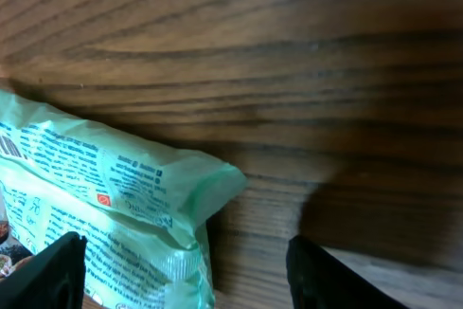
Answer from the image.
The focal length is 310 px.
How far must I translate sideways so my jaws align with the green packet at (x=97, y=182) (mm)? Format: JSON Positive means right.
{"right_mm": -33}
